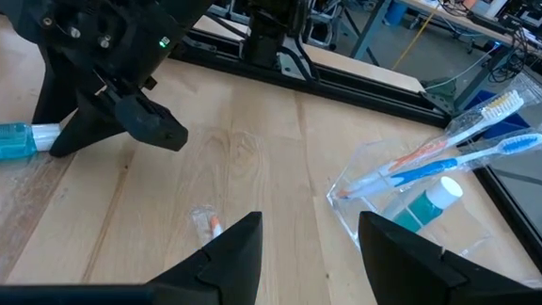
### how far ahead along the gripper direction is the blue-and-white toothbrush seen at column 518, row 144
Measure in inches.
6.0 inches along the approach axis.

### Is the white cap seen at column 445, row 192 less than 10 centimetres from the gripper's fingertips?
nope

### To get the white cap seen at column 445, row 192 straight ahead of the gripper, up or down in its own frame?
Shift down.

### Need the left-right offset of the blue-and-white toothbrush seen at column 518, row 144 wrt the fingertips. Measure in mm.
It comes to 191 millimetres to the right.

